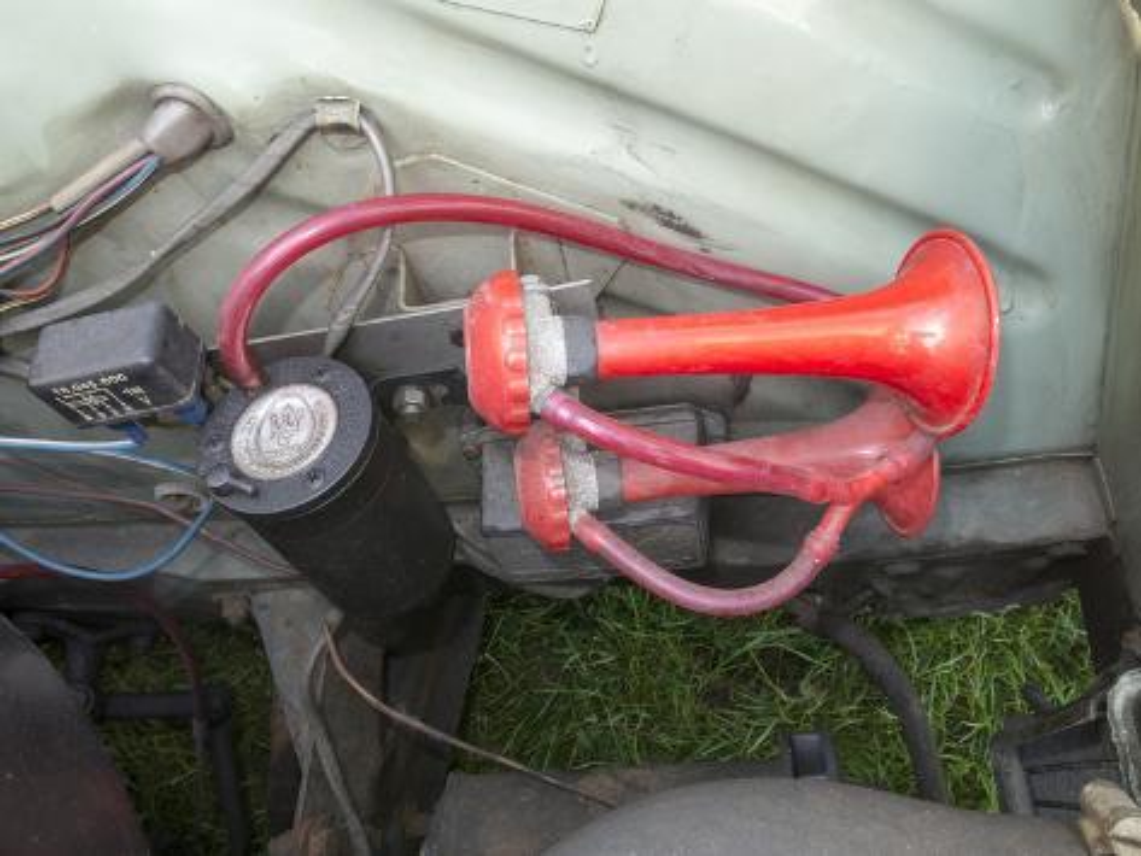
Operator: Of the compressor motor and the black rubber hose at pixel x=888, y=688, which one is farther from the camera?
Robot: black rubber hose
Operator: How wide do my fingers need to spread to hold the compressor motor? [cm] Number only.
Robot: 5.8
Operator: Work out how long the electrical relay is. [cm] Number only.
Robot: 5.8
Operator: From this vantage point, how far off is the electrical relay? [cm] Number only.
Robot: 51.6
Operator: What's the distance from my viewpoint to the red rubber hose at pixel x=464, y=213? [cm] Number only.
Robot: 51.9
